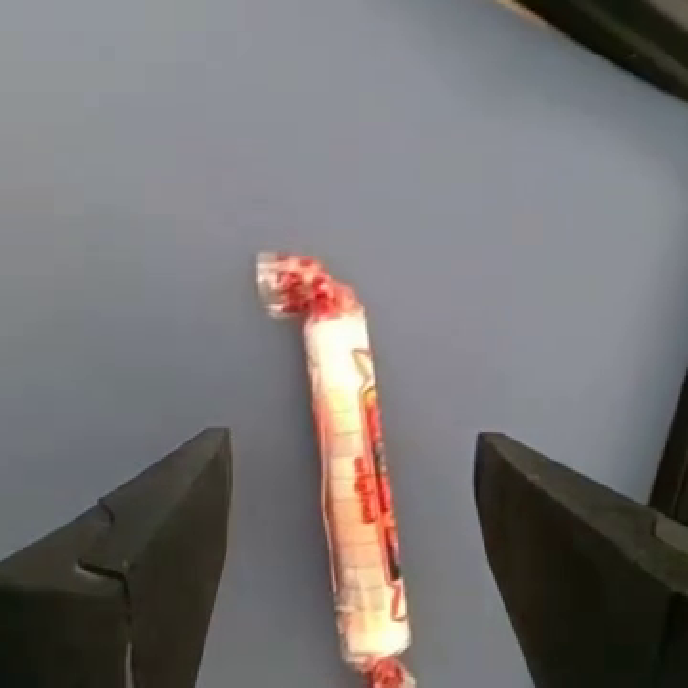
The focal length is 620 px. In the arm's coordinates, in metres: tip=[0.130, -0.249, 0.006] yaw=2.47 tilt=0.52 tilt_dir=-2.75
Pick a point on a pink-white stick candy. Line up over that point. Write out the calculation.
Pink-white stick candy: at (358, 459)
Where the gripper would land: (350, 449)
Gap right in the picture ≈ 0.001 m
Gap up in the picture ≈ -0.002 m
Picture right, in the arm's axes = (cos(yaw), sin(yaw)) = (cos(2.47), sin(2.47)) = (-0.783, 0.622)
Picture up, in the arm's axes = (-sin(yaw), cos(yaw)) = (-0.622, -0.783)
Move = gap right * picture right + gap up * picture up = 0.001 * (-0.783, 0.622) + (-0.002) * (-0.622, -0.783) = (0.000, 0.002) m
Goal = tip + move = (0.130, -0.249) + (0.000, 0.002) = (0.130, -0.247) m
Distance to move = sqrt(0.000^2 + 0.002^2) = 0.002 m
Lined up before the move (within 0.02 m)? 0.002 < 0.02, so yes
